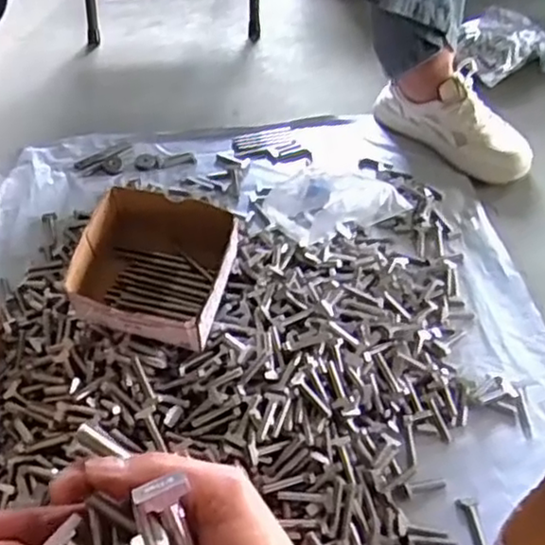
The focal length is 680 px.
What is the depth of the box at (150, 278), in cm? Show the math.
Opposite edges: (78, 242), (225, 285)
Physical size ≈ 16.5 cm
Size in pixels = √((225 − 78)² + (285 − 242)²) = 153 px
Distance from the camera = focal length × physical size / size in pixels = 680 × 16.5 / 153 = 73.3 cm
